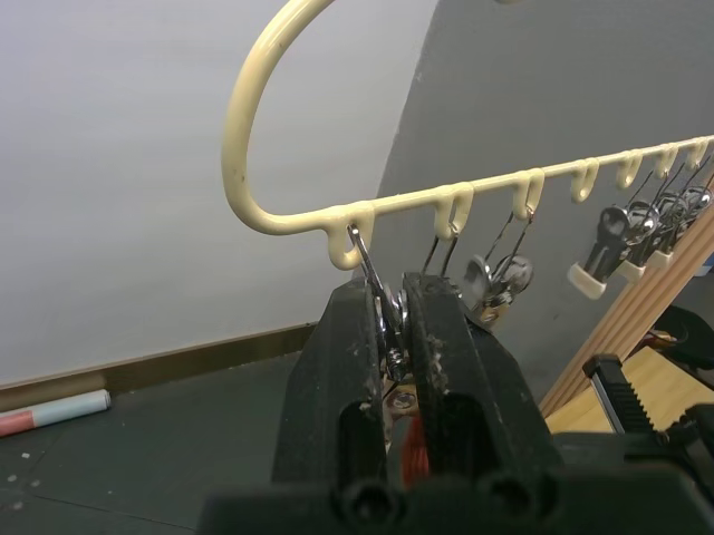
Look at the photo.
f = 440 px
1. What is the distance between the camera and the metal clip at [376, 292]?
9.7 centimeters.
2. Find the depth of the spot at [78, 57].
60.7 centimeters.
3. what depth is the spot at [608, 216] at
19.7 centimeters.
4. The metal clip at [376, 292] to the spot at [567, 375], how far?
56.6 centimeters.
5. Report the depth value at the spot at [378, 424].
6.4 centimeters.
